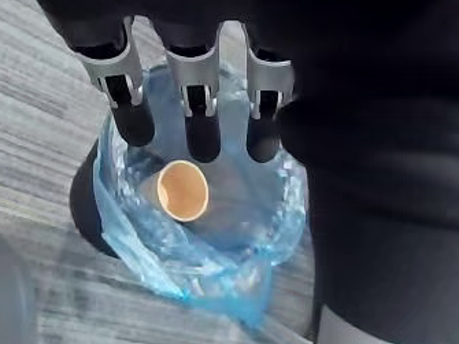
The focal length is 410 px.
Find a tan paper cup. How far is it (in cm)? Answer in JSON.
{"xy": [178, 189], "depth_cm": 59.0}
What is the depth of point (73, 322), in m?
0.582
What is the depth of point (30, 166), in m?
0.560
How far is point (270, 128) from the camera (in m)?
0.154
